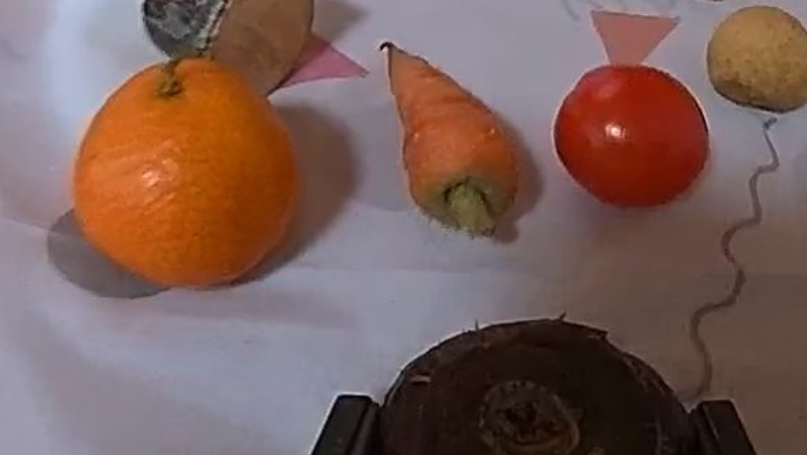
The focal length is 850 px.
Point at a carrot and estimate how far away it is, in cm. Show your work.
Location: (457, 151)
Edges: (402, 145), (504, 127)
Span in the image = √((504 − 402)² + (145 − 127)²) = 104 px
True span ≈ 1.9 cm
Depth = focal length × true span ÷ span in the image = 850 × 1.9 ÷ 104 = 15.5 cm
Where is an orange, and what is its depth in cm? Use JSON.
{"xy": [183, 164], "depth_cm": 12.7}
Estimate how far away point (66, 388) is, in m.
0.124
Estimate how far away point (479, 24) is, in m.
0.211
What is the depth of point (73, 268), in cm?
13.9
